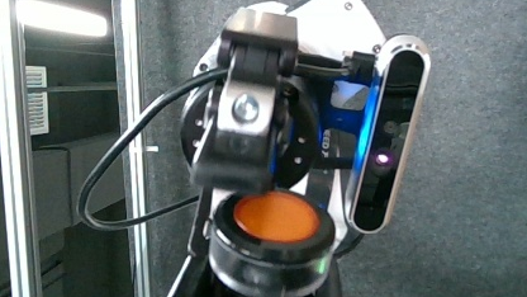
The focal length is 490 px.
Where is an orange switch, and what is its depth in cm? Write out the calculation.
Position in the image: (269, 234)
Endpoints: (233, 217), (319, 217)
Apparent size = 319 - 233 = 86 px
Physical size ≈ 2.5 cm
Depth = focal length * physical size / apparent size = 490 * 2.5 / 86 = 14.2 cm
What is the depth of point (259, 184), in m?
0.15
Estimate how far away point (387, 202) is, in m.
0.29
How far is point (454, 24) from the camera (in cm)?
138.6
